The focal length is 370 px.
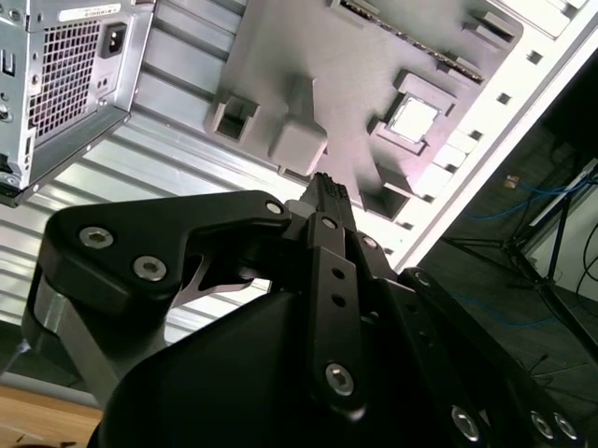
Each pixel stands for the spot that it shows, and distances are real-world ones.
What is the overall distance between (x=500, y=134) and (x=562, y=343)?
192.8cm

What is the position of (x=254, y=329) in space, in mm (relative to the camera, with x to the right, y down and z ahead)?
(-9, 22, 75)

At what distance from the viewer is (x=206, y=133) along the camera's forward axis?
0.36 meters

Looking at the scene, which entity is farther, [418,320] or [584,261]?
[584,261]

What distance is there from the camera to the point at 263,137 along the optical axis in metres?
0.36

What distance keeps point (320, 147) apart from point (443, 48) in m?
0.18

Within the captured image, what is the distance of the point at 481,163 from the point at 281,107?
214 mm

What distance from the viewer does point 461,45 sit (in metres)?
0.31

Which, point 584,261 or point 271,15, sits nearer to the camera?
point 271,15

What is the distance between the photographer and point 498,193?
52.98 inches

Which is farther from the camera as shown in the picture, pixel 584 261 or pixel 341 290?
pixel 584 261

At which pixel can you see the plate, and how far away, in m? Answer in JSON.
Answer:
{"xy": [355, 56], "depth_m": 0.320}

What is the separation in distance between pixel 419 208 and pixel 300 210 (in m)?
0.30

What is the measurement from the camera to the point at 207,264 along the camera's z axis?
0.10m

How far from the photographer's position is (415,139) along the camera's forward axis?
1.137 feet

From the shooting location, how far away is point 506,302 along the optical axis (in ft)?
5.38

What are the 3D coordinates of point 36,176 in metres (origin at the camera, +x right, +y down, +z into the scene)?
(-0.160, -0.028, 0.224)

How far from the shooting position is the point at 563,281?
4.603 ft

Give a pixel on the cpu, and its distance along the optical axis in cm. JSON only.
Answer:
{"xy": [413, 118], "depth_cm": 33.5}
